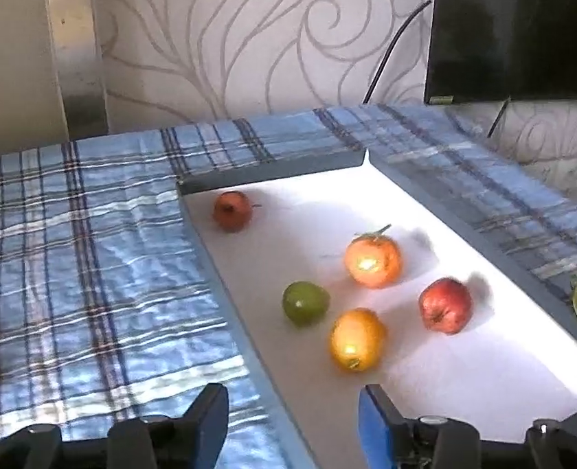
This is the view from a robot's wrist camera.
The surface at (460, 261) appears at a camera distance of 356 mm.
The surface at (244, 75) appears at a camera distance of 711 mm.
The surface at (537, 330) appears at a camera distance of 285 mm.
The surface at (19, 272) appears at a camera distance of 370 mm.
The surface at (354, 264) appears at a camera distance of 337 mm.
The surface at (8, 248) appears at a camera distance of 397 mm.
